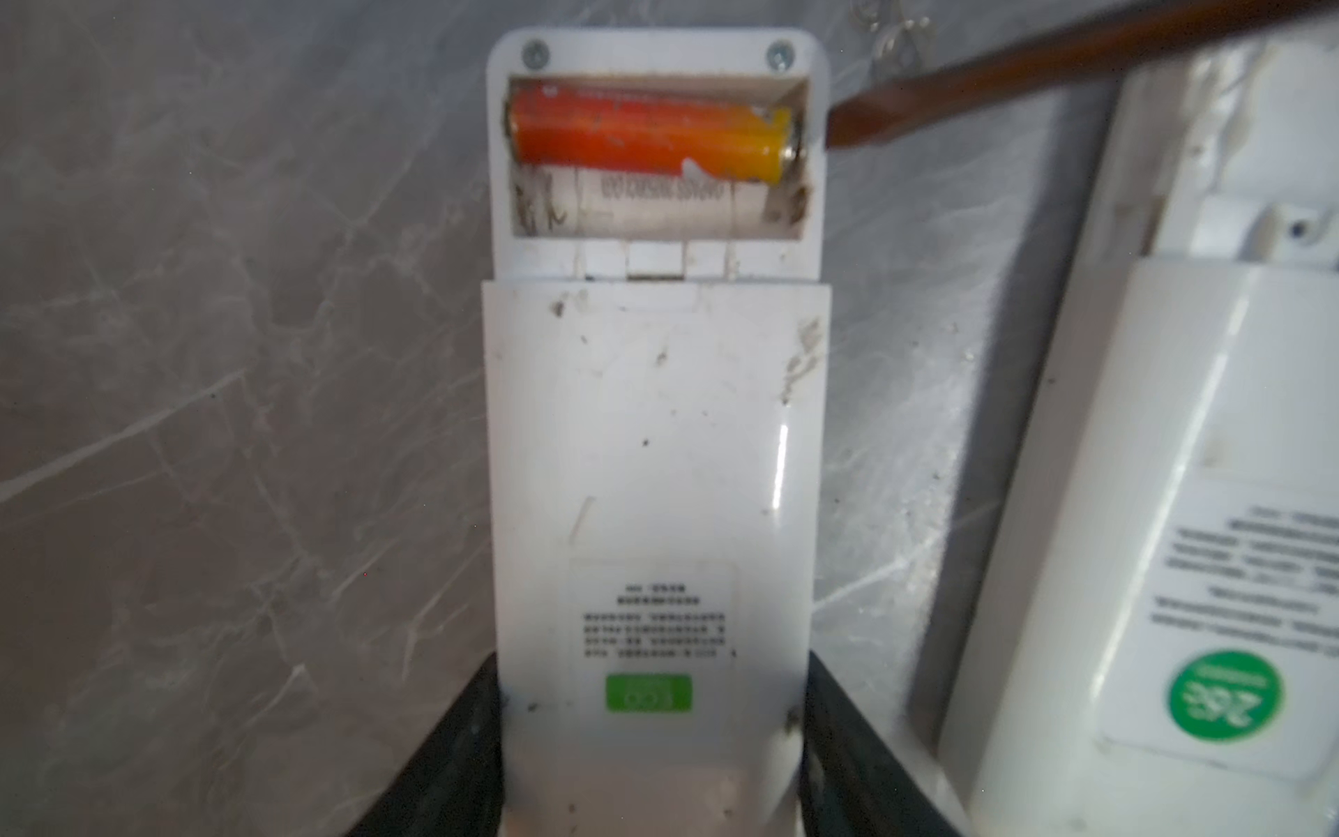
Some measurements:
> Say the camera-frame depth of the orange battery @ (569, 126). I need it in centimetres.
7.2 cm
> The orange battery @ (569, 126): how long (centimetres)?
4.5 cm
